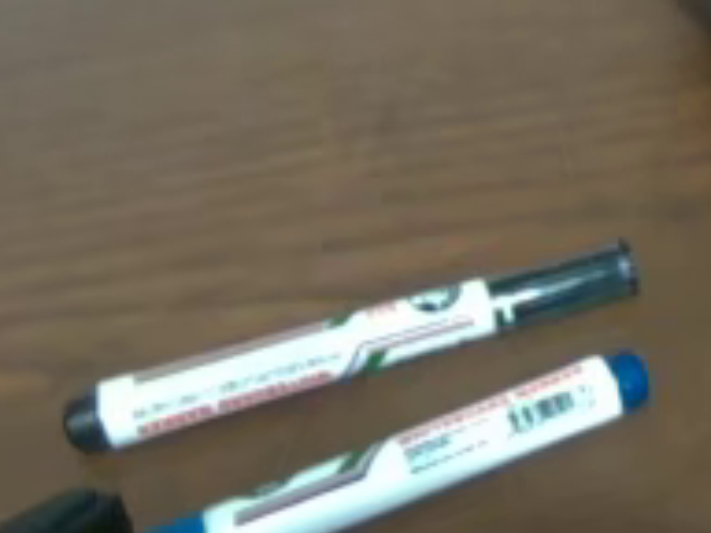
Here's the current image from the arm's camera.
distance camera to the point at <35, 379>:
33.7 centimetres
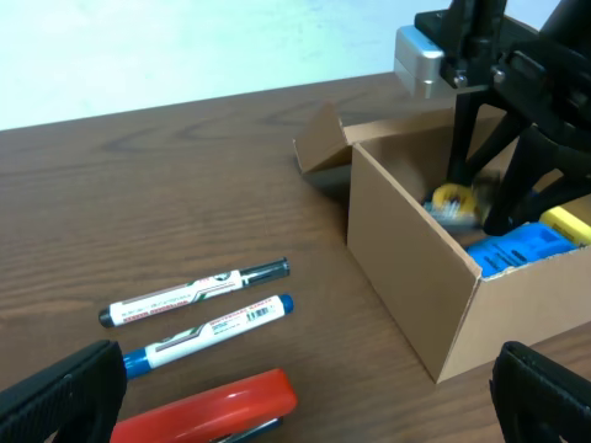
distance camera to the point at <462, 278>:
19.0 centimetres
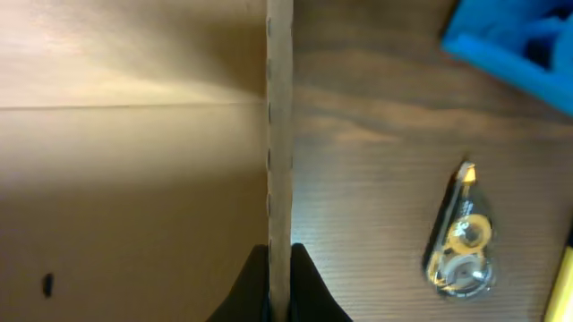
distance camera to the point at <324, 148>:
17.6 centimetres
